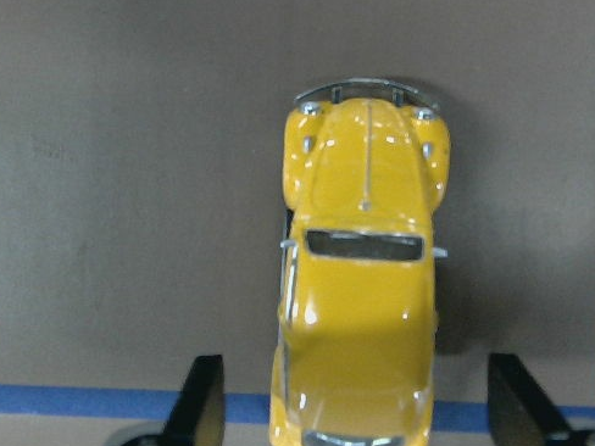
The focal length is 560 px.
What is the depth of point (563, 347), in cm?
18.5
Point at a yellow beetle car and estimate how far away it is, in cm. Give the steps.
Position in the image: (366, 139)
Edge pixels: (283, 267), (433, 275)
Size in the image = √((433 - 283)² + (275 - 267)²) = 150 px
True size ≈ 3.9 cm
Distance = focal length × true size / size in the image = 560 × 3.9 / 150 = 14.6 cm
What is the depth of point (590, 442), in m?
0.107
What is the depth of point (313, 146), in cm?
15.8
